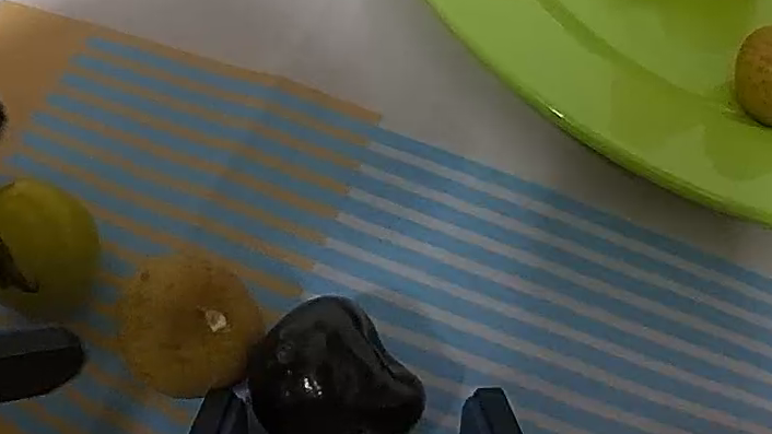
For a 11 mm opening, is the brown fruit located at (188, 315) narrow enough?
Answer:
nope
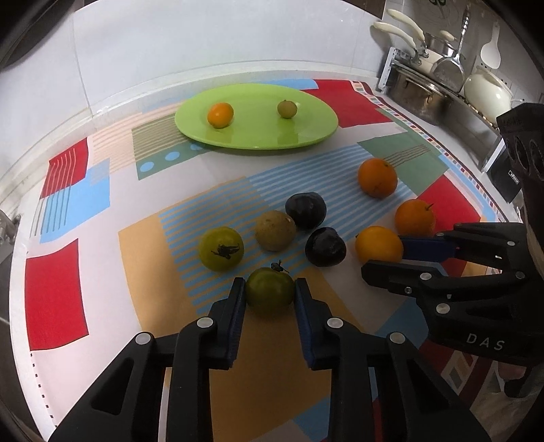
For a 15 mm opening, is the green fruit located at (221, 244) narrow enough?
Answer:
nope
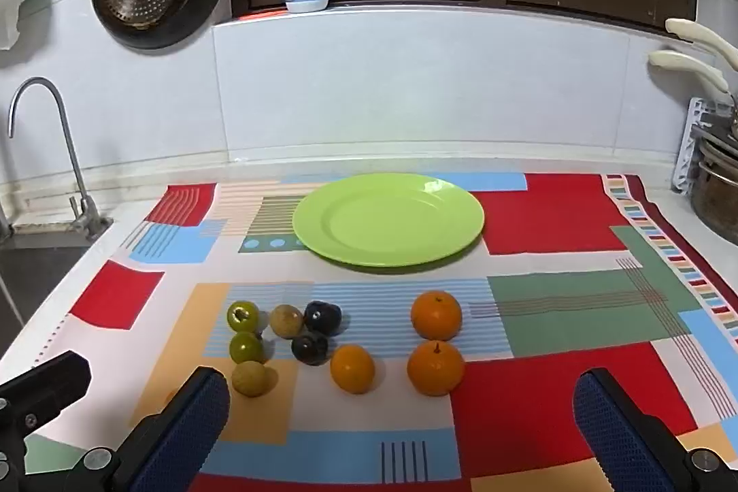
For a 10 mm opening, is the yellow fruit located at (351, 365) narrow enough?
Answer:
nope
